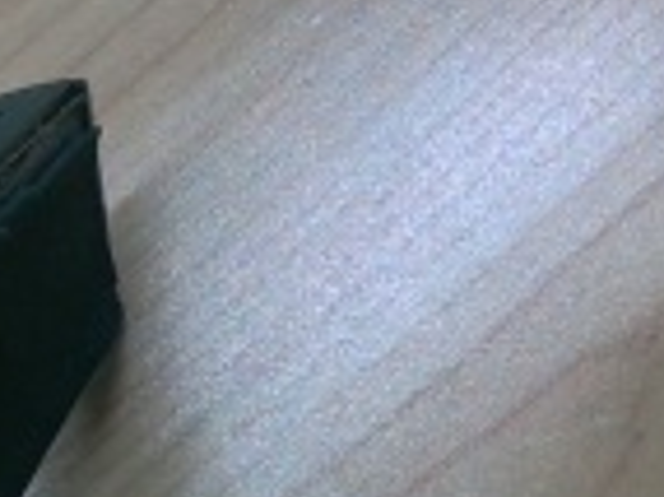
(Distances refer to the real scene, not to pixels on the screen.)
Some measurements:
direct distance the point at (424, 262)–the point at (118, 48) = 1.7 inches
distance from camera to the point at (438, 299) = 4.0 inches
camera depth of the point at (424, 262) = 4.1 inches
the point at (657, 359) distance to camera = 3.9 inches
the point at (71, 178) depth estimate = 3.4 inches
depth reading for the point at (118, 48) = 4.5 inches
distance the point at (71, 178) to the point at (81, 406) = 1.0 inches
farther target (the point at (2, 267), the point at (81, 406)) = The point at (81, 406)
